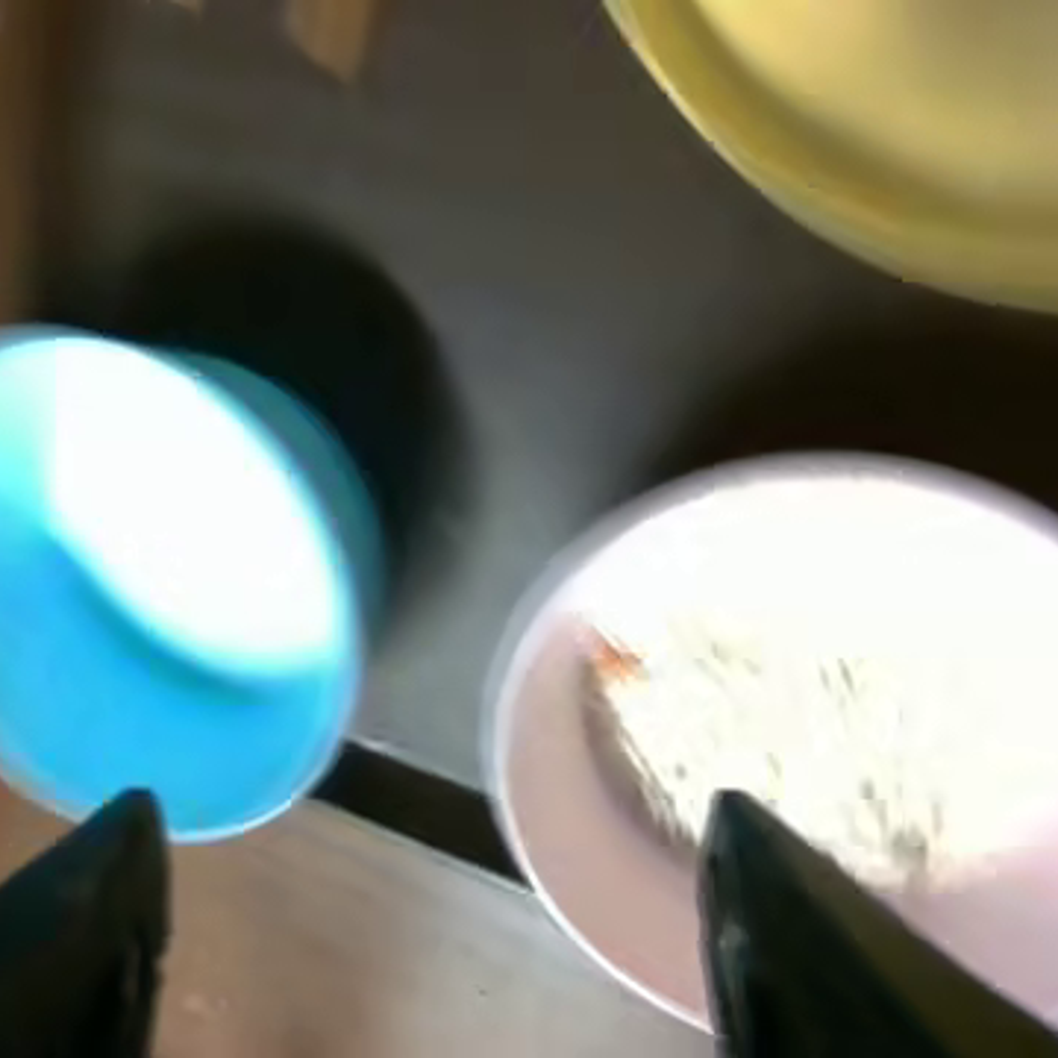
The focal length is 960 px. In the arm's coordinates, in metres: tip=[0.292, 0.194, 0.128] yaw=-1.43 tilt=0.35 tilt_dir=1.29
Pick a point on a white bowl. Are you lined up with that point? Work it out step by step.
White bowl: at (1047, 880)
Where the gripper would land: (573, 589)
Gap right in the image ~ 0.088 m
Gap up in the image ~ -0.053 m
Image right, in the arm's axes = (cos(yaw), sin(yaw)) = (cos(-1.43), sin(-1.43)) = (0.140, -0.990)
Image up, in the arm's axes = (-sin(yaw), cos(yaw)) = (0.990, 0.140)
Move = gap right * image right + gap up * image up = 0.088 * (0.140, -0.990) + (-0.053) * (0.990, 0.140) = (-0.040, -0.095) m
Goal = tip + move = (0.292, 0.194) + (-0.040, -0.095) = (0.252, 0.099) m
Length of the move = sqrt((-0.040)**2 + (-0.095)**2) = 0.103 m
Lined up (within 0.02 m)? 0.103 >= 0.02, so no
